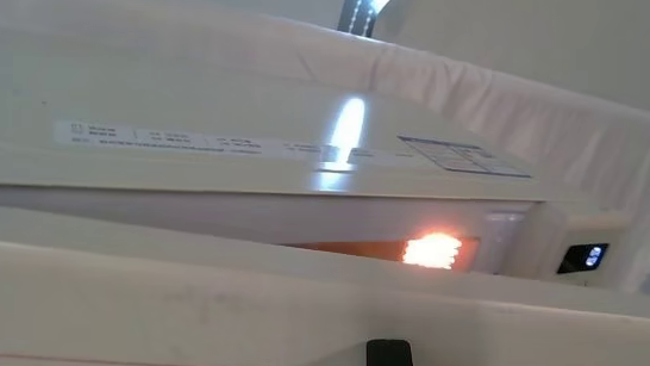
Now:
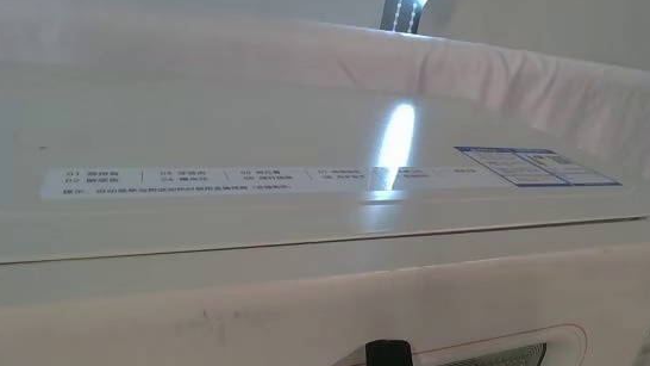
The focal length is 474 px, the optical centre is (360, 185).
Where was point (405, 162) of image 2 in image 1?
[356, 144]
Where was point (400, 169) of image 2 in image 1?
[352, 149]
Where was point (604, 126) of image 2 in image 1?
[530, 137]
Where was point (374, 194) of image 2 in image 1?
[326, 165]
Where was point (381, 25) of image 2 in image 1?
[338, 27]
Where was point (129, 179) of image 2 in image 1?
[124, 135]
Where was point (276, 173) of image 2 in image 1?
[248, 142]
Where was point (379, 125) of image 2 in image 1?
[333, 114]
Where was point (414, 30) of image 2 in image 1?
[368, 34]
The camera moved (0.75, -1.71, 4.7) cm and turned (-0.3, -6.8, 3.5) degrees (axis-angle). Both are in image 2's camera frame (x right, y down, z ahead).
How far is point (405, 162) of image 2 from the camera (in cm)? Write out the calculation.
In image 1: (356, 144)
Lens distortion: small
Corrected for the turn = (356, 144) rotated by (0.3, 6.8, -3.5) degrees = (410, 140)
Shift in y = 140 - 162 = -22 px
Pixels from centre = 140 - 185 = -45 px
Depth = (focal length * move down - pixels from centre * move ahead) / shift = (474 * (-1.71) - (-45) * 4.7) / (-22) = (-810.54 - (-211.5)) / (-22) = -599.04 / (-22) = 27.2 cm
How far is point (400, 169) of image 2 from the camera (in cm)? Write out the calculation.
In image 1: (352, 149)
Lens distortion: small
Corrected for the turn = (352, 149) rotated by (0.3, 6.8, -3.5) degrees = (406, 145)
Shift in y = 145 - 169 = -24 px
Pixels from centre = 145 - 185 = -40 px
Depth = (focal length * move down - pixels from centre * move ahead) / shift = (474 * (-1.71) - (-40) * 4.7) / (-24) = (-810.54 - (-188)) / (-24) = -622.54 / (-24) = 25.9 cm
